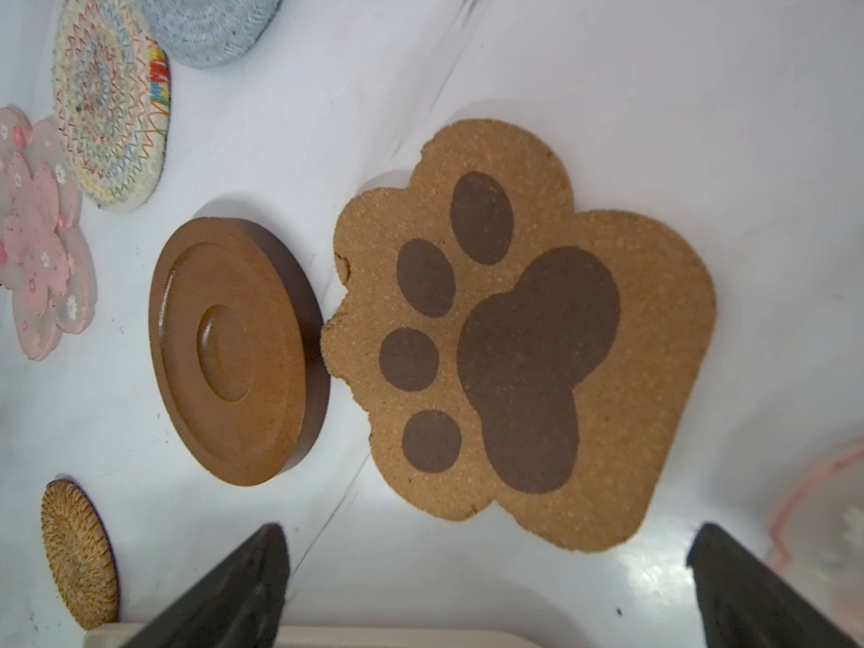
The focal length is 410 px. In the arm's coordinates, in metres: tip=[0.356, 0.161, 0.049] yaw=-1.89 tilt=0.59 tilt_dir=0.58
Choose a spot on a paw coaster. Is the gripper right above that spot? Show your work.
Paw coaster: at (522, 328)
Spot straight below the gripper: (531, 482)
Error right in the image ≈ -0.003 m
Error up in the image ≈ 0.043 m
Image right, in the arm's axes = (cos(yaw), sin(yaw)) = (cos(-1.89), sin(-1.89)) = (-0.314, -0.949)
Image up, in the arm's axes = (-sin(yaw), cos(yaw)) = (0.949, -0.314)
Move = error right * image right + error up * image up = -0.003 * (-0.314, -0.949) + 0.043 * (0.949, -0.314) = (0.042, -0.011) m
New position = tip + move = (0.356, 0.161) + (0.042, -0.011) = (0.398, 0.150) m
Length of the move = sqrt(0.042^2 + (-0.011)^2) = 0.043 m
Lined up (within 0.02 m)? 0.043 >= 0.02, so no
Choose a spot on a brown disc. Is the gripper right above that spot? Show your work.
Brown disc: at (234, 350)
Spot straight below the gripper: (531, 482)
Error right in the image ≈ -0.132 m
Error up in the image ≈ 0.027 m
Image right, in the arm's axes = (cos(yaw), sin(yaw)) = (cos(-1.89), sin(-1.89)) = (-0.314, -0.949)
Image up, in the arm's axes = (-sin(yaw), cos(yaw)) = (0.949, -0.314)
Move = error right * image right + error up * image up = -0.132 * (-0.314, -0.949) + 0.027 * (0.949, -0.314) = (0.067, 0.117) m
New position = tip + move = (0.356, 0.161) + (0.067, 0.117) = (0.423, 0.278) m
Length of the move = sqrt(0.067^2 + 0.117^2) = 0.135 m
Lined up (within 0.02 m)? 0.135 >= 0.02, so no
